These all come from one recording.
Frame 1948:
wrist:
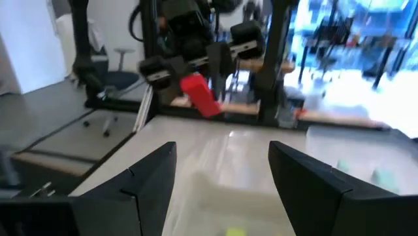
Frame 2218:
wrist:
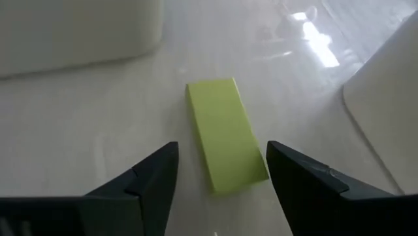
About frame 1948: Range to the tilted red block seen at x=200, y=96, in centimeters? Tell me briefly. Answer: About 24.9 cm from the camera.
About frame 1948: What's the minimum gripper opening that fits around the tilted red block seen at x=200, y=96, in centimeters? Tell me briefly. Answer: Close to 2.8 cm.
